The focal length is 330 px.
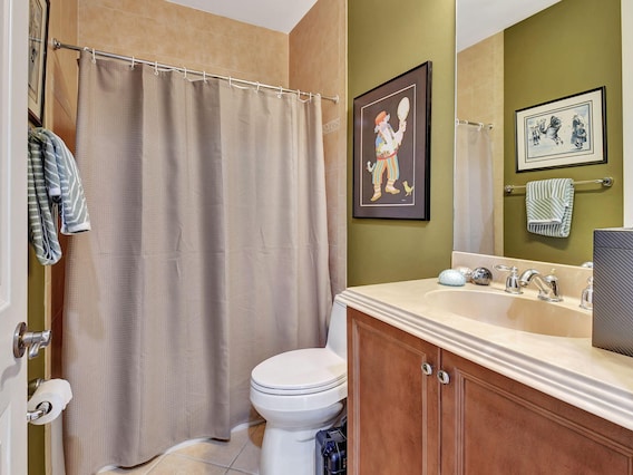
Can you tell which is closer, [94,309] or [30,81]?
[30,81]

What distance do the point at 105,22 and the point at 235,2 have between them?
809mm

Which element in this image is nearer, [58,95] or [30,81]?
[30,81]

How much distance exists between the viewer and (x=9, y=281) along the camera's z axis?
558mm

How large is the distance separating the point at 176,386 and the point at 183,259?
0.65 meters

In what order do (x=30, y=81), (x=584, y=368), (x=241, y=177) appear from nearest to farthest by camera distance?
(x=584, y=368) < (x=30, y=81) < (x=241, y=177)

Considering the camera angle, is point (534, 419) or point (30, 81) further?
point (30, 81)

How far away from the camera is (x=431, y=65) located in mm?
1440

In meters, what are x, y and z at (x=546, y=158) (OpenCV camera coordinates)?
(0.74, -0.25, 1.10)

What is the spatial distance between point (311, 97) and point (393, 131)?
0.63 meters

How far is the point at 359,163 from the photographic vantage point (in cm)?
185

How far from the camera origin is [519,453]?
63cm

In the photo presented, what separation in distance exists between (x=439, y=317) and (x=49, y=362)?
1574 millimetres

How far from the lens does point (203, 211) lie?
1.72m

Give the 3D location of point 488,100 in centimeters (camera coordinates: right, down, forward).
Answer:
(64, -51, 128)

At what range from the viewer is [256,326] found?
1857 mm

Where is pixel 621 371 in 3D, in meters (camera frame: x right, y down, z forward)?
(0.48, 0.21, 0.55)

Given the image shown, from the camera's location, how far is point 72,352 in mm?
1386

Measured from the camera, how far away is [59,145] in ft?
3.06

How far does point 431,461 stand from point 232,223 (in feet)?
4.51

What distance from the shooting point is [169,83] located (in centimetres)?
162

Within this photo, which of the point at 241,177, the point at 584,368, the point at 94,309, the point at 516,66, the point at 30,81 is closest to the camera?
the point at 584,368

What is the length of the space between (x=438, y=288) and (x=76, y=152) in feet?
5.17
